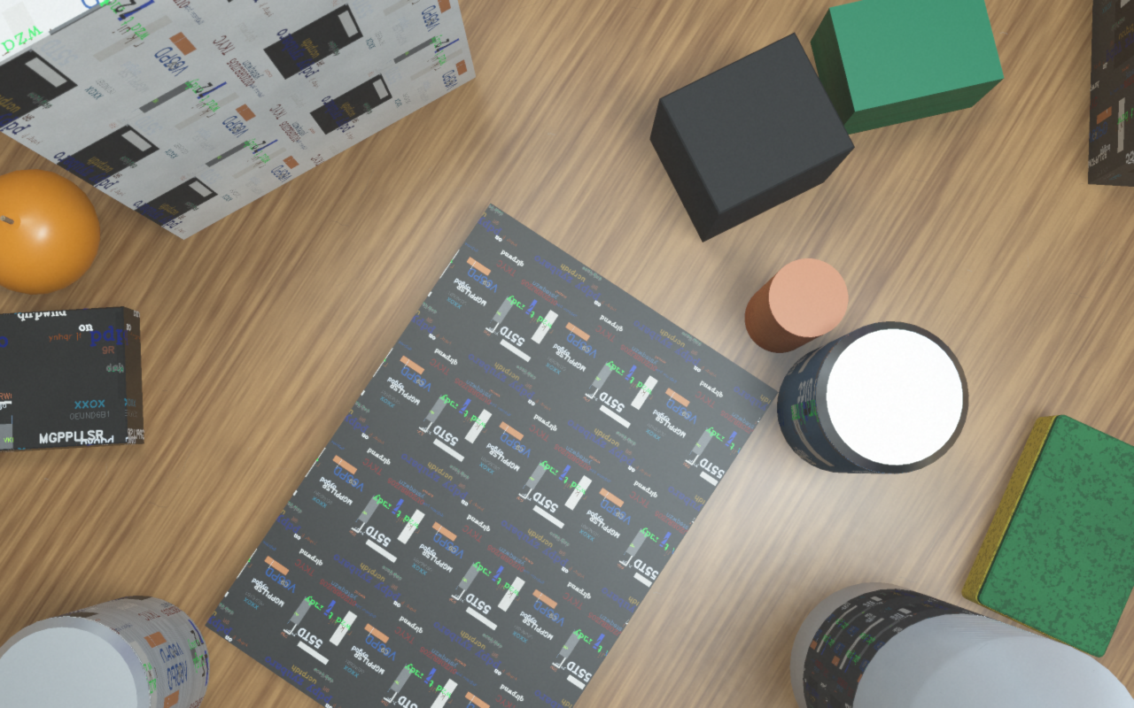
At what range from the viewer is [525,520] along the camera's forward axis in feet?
2.24

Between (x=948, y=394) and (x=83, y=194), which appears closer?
(x=948, y=394)

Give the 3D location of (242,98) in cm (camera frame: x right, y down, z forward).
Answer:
(-13.6, -10.7, 58.5)

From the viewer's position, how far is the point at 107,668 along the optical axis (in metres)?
0.60

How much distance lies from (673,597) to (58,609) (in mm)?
314

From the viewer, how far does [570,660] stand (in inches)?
26.61

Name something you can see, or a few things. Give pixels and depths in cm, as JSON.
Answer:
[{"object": "box", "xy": [749, 136], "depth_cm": 64.7}, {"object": "sponge", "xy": [1062, 537], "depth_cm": 67.9}]

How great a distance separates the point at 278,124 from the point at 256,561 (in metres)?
0.21

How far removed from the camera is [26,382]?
69.2 centimetres

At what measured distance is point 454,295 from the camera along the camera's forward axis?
0.69 metres

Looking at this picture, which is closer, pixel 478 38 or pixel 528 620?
pixel 528 620

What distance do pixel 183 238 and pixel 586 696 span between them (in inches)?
12.35

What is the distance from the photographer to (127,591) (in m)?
0.71

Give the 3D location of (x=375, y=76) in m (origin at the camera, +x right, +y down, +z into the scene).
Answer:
(-0.089, -0.129, 0.648)

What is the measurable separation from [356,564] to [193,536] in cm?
9.5

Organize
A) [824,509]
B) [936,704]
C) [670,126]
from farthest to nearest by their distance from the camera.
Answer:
[824,509], [670,126], [936,704]

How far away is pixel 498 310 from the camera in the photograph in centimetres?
69.0

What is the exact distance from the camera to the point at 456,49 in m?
0.67
